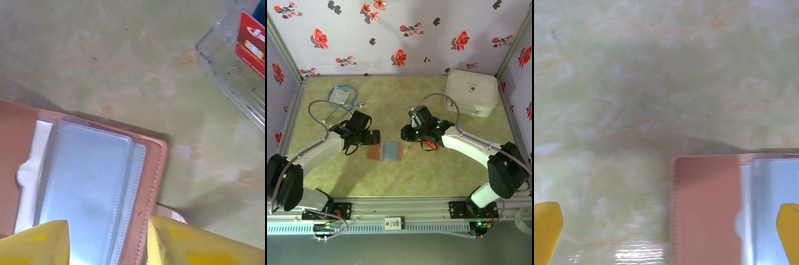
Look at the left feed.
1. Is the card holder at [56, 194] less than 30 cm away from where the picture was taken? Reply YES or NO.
YES.
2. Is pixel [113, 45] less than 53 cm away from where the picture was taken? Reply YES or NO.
YES.
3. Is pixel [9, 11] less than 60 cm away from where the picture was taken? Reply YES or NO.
YES.
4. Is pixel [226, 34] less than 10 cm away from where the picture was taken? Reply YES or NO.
NO.
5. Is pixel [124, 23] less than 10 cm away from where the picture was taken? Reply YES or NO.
NO.
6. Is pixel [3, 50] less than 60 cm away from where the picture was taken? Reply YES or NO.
YES.
